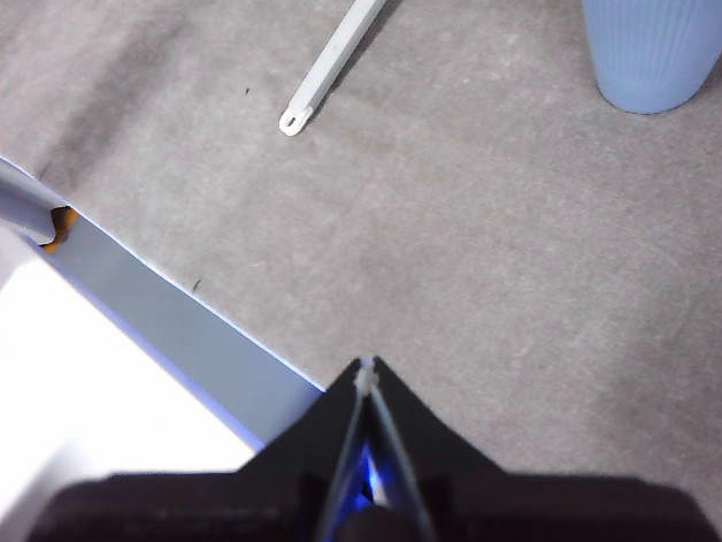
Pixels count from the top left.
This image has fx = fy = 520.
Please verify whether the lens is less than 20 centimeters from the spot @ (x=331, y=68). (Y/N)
N
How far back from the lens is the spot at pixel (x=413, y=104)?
34.7 centimeters
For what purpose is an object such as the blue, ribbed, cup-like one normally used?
Holding drinks or small items
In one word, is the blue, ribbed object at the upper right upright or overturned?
Upright
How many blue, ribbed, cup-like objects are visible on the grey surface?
There is one blue, ribbed, cup-like object visible.
